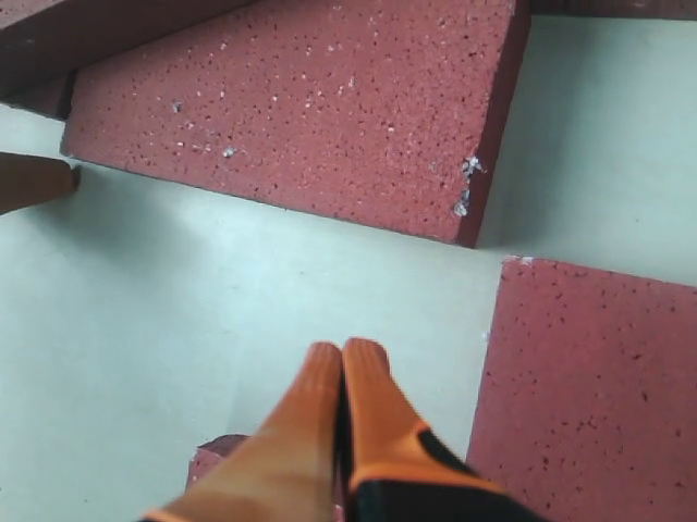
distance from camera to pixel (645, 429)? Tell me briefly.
The camera is separated from pixel (645, 429) by 0.193 meters.
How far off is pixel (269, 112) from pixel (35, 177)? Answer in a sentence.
The vector from pixel (35, 177) to pixel (269, 112) has a length of 0.176 meters.
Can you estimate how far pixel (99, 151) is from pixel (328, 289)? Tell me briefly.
The Euclidean distance from pixel (328, 289) to pixel (99, 151) measures 0.151 meters.
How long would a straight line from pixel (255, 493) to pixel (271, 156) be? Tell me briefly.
From pixel (255, 493) to pixel (271, 156) it is 0.210 meters.
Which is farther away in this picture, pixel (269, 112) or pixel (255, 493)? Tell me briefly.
For pixel (269, 112) versus pixel (255, 493), the deeper object is pixel (269, 112).
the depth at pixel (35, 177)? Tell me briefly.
The depth of pixel (35, 177) is 0.338 meters.
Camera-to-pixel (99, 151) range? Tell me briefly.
Pixel (99, 151) appears at a camera distance of 0.305 meters.
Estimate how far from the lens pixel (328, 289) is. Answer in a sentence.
From the look of it, pixel (328, 289) is 0.294 meters from the camera.
